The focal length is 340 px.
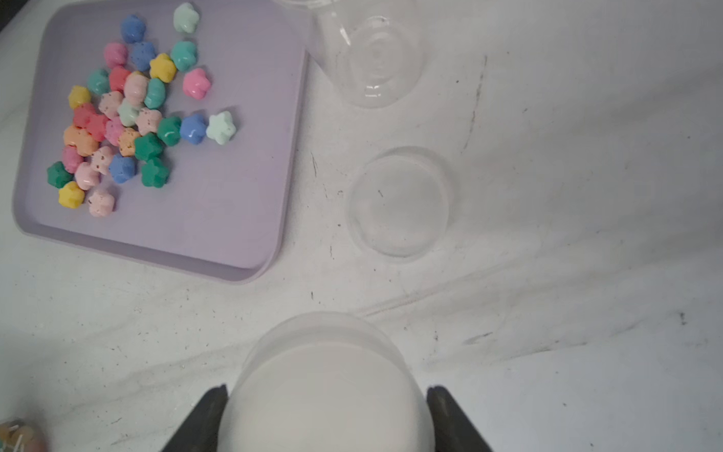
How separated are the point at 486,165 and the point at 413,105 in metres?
0.06

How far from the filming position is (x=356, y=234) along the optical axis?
23.6 centimetres

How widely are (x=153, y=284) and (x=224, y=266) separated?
73 millimetres

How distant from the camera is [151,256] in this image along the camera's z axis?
271 millimetres

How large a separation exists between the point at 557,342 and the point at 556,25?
172mm

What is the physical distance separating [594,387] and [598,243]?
71 mm

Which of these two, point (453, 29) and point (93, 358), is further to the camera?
point (93, 358)

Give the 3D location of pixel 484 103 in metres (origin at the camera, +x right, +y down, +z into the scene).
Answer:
(0.076, -0.072, 0.222)

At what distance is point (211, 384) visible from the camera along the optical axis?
0.26 metres

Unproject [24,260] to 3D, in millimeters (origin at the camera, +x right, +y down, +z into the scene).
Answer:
(-348, 34, 320)

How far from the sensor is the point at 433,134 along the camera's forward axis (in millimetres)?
228

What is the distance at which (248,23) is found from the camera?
0.27 meters

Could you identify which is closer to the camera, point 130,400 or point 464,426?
point 464,426

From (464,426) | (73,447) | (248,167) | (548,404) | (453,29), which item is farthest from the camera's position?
(73,447)

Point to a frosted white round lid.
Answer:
(327, 436)

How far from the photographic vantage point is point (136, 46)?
0.906 feet

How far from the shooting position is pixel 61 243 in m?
0.31

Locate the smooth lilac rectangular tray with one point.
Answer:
[220,221]

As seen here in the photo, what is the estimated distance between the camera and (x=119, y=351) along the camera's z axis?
0.920 ft
